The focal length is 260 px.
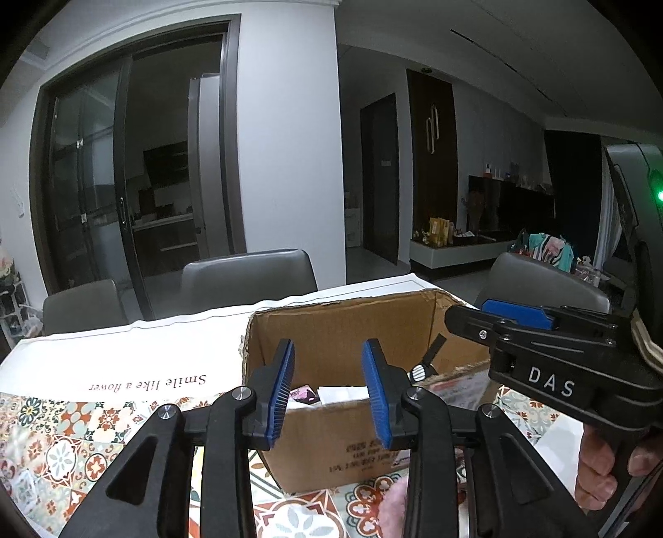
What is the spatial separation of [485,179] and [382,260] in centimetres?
170.0

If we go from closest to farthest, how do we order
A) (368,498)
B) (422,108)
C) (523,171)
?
(368,498), (422,108), (523,171)

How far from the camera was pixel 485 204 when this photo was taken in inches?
100.71

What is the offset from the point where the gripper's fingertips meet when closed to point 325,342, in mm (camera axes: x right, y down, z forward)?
(-3, 37, 165)

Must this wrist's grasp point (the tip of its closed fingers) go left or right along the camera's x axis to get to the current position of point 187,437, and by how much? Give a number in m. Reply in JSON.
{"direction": "left", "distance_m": 0.047}

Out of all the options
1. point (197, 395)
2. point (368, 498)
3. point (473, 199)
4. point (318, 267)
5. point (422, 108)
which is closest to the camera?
point (368, 498)

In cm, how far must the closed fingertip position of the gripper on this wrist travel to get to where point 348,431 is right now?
7.9

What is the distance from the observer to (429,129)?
2.145 meters

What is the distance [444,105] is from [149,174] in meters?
3.759

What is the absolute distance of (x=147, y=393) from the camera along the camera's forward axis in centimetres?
31.5

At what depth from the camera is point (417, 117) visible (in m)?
2.103

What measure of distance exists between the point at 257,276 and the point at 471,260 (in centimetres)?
250.4

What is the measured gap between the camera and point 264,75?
1023 mm

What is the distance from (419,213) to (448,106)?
1.382 m

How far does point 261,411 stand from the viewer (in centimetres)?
7.7

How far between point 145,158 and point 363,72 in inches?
116.92

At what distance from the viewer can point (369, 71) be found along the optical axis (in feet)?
7.141

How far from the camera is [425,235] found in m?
2.423

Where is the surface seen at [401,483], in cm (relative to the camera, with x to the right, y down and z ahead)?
(6.4, 17.7, 16.4)

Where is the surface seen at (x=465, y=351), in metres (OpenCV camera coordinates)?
(0.155, 0.079, 0.252)

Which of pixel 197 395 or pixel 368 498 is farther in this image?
pixel 197 395

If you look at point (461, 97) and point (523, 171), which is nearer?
point (461, 97)

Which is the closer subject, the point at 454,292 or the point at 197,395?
the point at 197,395

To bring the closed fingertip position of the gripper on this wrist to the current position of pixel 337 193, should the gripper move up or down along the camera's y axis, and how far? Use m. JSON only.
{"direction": "up", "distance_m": 0.545}

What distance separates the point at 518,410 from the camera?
0.256 metres

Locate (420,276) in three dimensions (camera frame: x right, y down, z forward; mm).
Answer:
(966, -52, 2564)

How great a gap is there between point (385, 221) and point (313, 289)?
267.5cm
